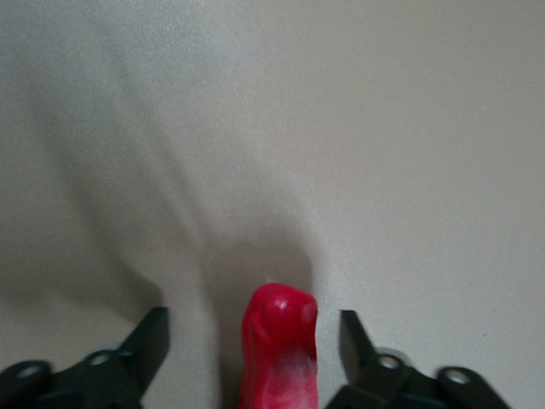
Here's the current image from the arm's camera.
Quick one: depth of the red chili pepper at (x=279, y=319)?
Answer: The camera is 11.8 centimeters from the red chili pepper at (x=279, y=319).
